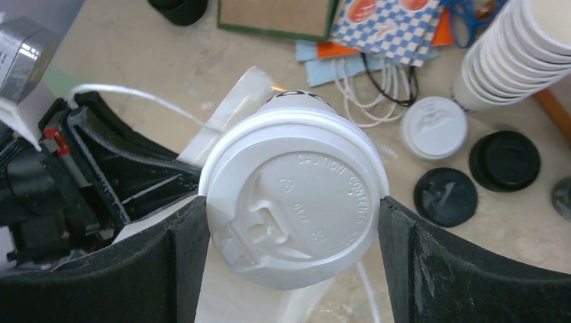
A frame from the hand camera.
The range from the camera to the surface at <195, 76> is 59.4 cm.
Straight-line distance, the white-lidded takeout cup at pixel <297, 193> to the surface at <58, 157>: 17.7 cm.
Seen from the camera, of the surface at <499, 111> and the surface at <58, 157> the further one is the surface at <499, 111>.
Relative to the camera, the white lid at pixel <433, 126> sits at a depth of 46.7 cm.
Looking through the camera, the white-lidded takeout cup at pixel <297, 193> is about 14.3 cm away.
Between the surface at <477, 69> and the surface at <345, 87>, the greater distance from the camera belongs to the surface at <345, 87>.
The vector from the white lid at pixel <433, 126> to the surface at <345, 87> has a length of 15.0 cm.
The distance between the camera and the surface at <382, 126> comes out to 52.4 cm.
